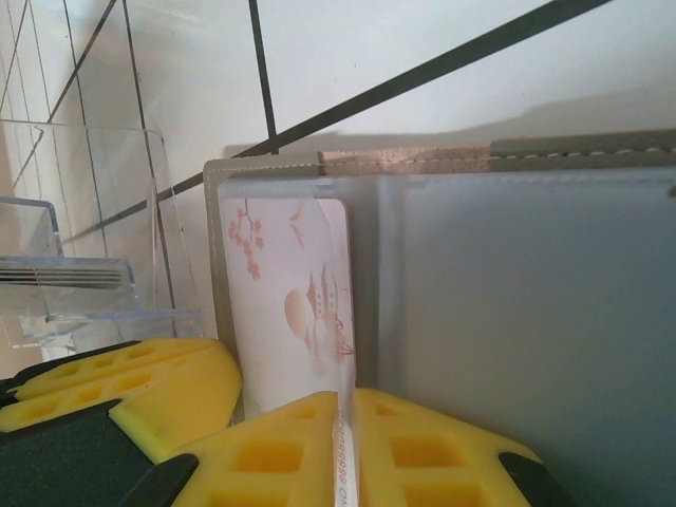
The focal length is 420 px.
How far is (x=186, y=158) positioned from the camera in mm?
166

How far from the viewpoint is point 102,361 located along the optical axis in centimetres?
13.9

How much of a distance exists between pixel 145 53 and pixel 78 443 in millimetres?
160

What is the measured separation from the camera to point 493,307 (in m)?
0.070

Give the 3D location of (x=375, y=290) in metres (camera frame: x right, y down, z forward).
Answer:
(0.008, 0.007, 0.087)

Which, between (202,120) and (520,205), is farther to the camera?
(202,120)

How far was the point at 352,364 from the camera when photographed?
0.093 metres

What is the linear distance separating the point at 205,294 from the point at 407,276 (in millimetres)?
112

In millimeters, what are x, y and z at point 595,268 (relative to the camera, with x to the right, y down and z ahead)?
(36, 2, 58)

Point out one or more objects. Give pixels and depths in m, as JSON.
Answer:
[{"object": "blossom-printed card", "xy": [290, 306], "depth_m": 0.106}]

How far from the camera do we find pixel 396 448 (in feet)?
0.229

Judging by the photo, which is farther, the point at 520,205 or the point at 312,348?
the point at 312,348

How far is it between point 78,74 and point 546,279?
30.3cm

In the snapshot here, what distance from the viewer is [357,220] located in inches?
3.44

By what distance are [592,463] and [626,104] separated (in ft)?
0.175

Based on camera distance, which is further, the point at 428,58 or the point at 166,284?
the point at 166,284

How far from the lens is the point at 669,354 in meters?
0.053

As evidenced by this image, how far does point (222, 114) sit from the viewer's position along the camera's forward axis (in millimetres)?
141
